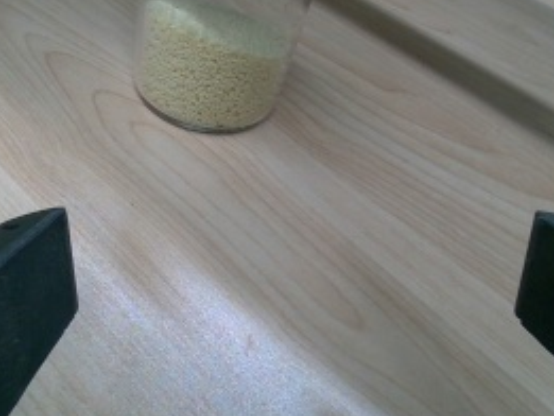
Let me know the depth of the spot at pixel (283, 71). I need it in cm. Answer: 16.7 cm
Distance of the spot at pixel (141, 22) from the lens? I need it in cm. Answer: 15.4 cm
Say the depth of the spot at pixel (319, 317). I need it in cm. Answer: 13.2 cm
Guess how far the spot at pixel (149, 132) is from the lens. I need it in cm. Answer: 16.1 cm
What's the z-distance of the spot at pixel (429, 15) from the camera? I need it in cm. Answer: 30.3 cm
Any idea how far the spot at pixel (429, 15) is from the spot at pixel (234, 181)? I need it in cm. Answer: 21.9 cm
Looking at this photo, what's the depth of the spot at pixel (234, 181)? I need it in cm. Answer: 15.7 cm
